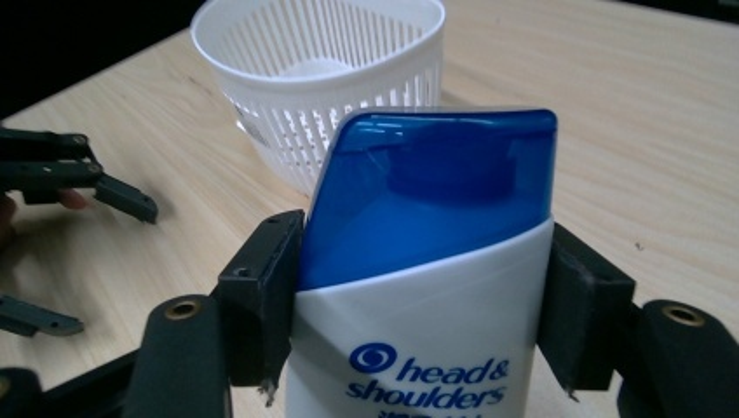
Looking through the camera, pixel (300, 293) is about 0.081 m away.
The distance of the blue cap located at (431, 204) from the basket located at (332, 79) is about 0.121 m.
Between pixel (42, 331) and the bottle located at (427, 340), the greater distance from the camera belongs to pixel (42, 331).
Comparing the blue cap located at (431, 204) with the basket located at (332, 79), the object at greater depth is the basket.
